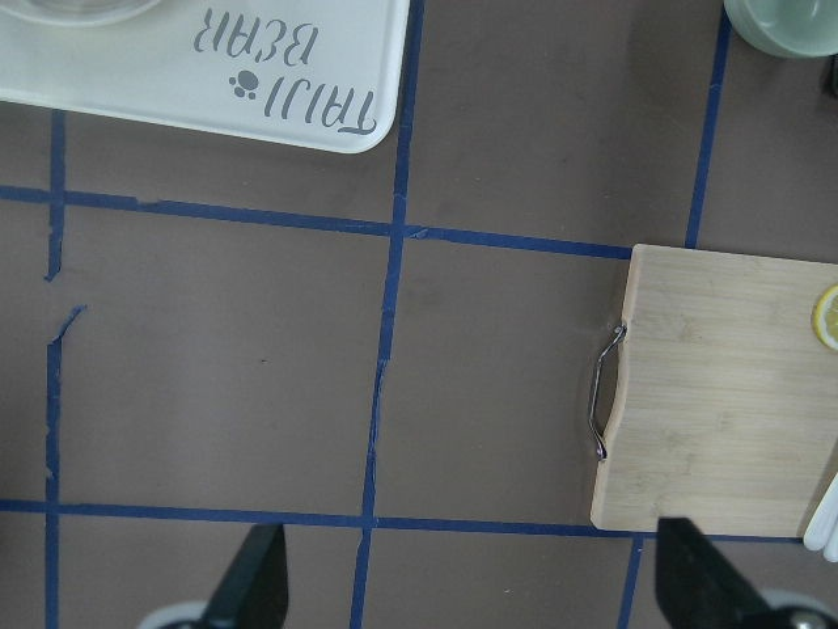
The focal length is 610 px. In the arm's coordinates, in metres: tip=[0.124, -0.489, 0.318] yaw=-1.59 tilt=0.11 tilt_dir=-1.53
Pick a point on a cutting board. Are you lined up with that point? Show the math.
Cutting board: at (723, 429)
Where the gripper would land: (393, 347)
Error right in the picture ≈ 0.269 m
Error up in the picture ≈ -0.076 m
Picture right, in the arm's axes = (cos(yaw), sin(yaw)) = (cos(-1.59), sin(-1.59)) = (-0.019, -1.000)
Picture up, in the arm's axes = (-sin(yaw), cos(yaw)) = (1.000, -0.019)
Move = error right · picture right + error up · picture up = 0.269 · (-0.019, -1.000) + (-0.076) · (1.000, -0.019) = (-0.081, -0.268) m
New position = tip + move = (0.124, -0.489) + (-0.081, -0.268) = (0.043, -0.757) m
Distance to move = √((-0.081)² + (-0.268)²) = 0.280 m
Lined up (within 0.02 m)? 0.280 ≥ 0.02, so no
